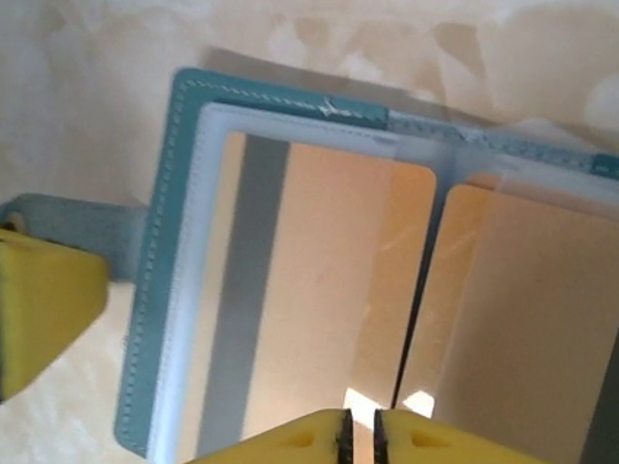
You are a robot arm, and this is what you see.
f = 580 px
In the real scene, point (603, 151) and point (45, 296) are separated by 12.4 cm, point to point.
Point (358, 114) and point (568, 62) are 4.5 cm apart.
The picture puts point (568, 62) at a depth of 10.8 cm.
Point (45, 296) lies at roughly 13.6 cm from the camera.
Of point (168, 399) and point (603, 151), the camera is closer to point (603, 151).
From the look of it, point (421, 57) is 12.4 cm from the camera.
